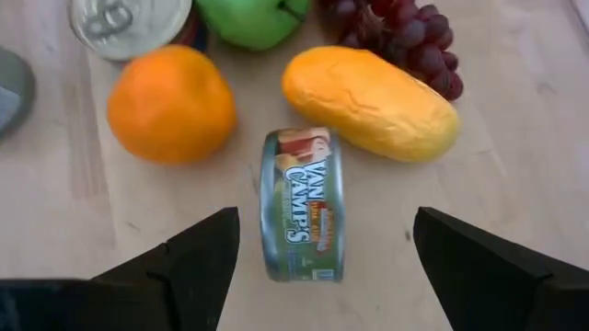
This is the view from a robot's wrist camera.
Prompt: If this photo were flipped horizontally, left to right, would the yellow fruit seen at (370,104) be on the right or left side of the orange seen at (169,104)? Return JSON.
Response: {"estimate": "left"}

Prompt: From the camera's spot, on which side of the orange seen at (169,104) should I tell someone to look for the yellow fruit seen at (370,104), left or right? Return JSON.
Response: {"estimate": "right"}

